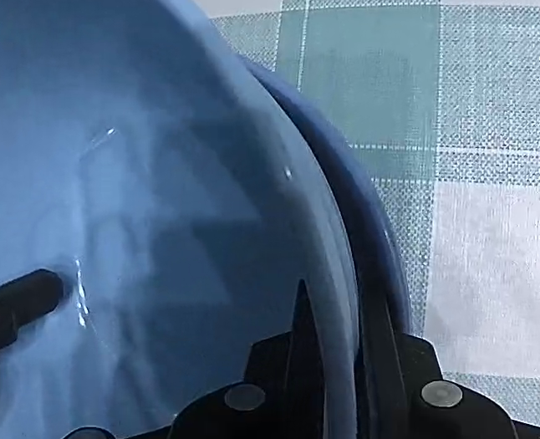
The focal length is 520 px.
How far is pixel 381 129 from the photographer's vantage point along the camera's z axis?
0.205 metres

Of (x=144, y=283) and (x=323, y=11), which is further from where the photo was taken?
(x=323, y=11)

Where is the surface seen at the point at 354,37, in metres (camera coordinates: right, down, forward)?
(0.036, -0.079, 0.211)

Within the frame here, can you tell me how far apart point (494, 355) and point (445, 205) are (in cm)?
6.4

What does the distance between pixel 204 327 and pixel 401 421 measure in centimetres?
10.7

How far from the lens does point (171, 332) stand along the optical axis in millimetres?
175

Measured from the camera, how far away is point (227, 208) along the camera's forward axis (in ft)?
0.526

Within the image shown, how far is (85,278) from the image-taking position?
0.184 meters

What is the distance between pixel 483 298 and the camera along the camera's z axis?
186 millimetres

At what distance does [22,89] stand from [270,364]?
119mm

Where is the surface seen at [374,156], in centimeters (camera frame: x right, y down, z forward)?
(4.2, -2.5, 20.6)

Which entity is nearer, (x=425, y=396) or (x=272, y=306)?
(x=425, y=396)

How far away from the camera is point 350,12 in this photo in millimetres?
212

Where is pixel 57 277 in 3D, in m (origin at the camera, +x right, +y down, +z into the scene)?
(-0.077, 0.022, 0.175)

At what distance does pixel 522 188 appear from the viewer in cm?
18.1

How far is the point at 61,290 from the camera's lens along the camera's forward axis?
17.7 centimetres

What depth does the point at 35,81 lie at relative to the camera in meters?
0.147

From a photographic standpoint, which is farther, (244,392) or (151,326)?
(151,326)

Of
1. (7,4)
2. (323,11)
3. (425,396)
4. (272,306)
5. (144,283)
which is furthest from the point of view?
(323,11)

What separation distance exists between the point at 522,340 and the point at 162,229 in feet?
0.461

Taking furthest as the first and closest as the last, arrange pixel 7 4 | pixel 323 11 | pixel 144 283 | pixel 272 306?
1. pixel 323 11
2. pixel 144 283
3. pixel 272 306
4. pixel 7 4

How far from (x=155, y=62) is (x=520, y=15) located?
5.80 inches

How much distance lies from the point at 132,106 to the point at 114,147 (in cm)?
1.8
